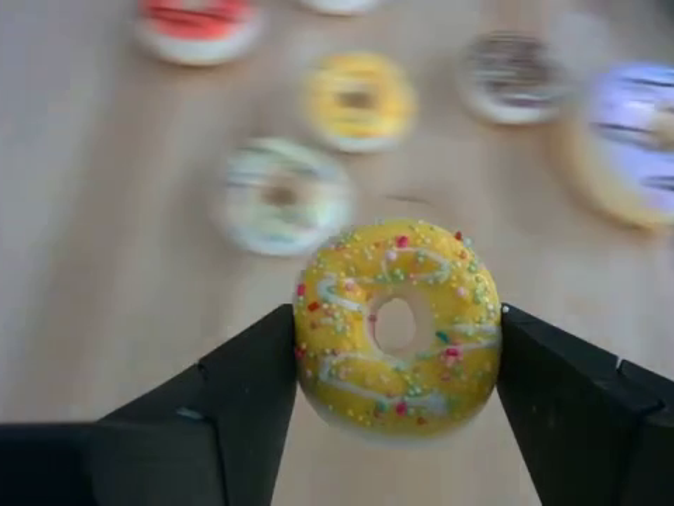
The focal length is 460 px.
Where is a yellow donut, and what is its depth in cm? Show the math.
Position in the image: (385, 394)
Edge pixels: (397, 219), (397, 437)
Size in the image = 437 - 219 = 218 px
Physical size ~ 4.5 cm
Distance from the camera = focal length * physical size / size in the image = 460 * 4.5 / 218 = 9.5 cm
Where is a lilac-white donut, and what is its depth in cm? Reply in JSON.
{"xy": [657, 128], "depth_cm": 21.3}
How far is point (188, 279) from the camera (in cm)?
17.6
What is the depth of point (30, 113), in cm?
18.7
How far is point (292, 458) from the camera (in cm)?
16.1
